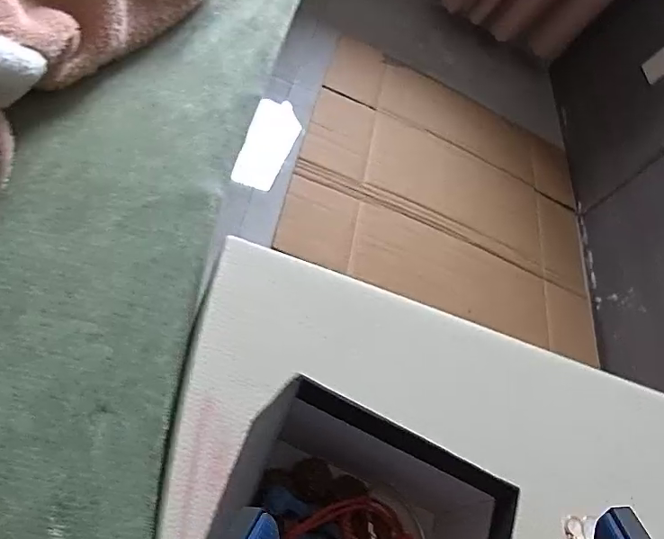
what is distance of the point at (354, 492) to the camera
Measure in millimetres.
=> 214mm
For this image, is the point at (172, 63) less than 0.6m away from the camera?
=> yes
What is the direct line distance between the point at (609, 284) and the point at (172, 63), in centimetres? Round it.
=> 102cm
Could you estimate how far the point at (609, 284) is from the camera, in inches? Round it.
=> 42in
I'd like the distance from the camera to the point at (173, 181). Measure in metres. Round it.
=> 0.28m
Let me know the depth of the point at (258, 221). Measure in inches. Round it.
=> 34in
